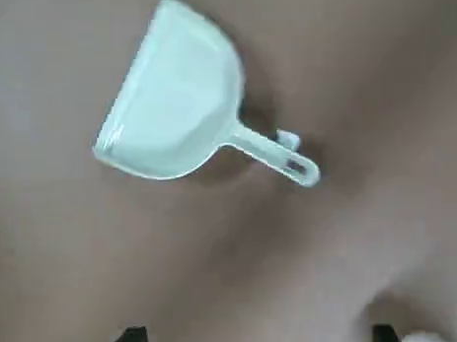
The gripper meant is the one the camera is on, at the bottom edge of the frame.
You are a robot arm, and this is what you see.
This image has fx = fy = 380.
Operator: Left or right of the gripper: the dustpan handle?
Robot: right
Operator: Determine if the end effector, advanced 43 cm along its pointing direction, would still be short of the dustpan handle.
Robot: no
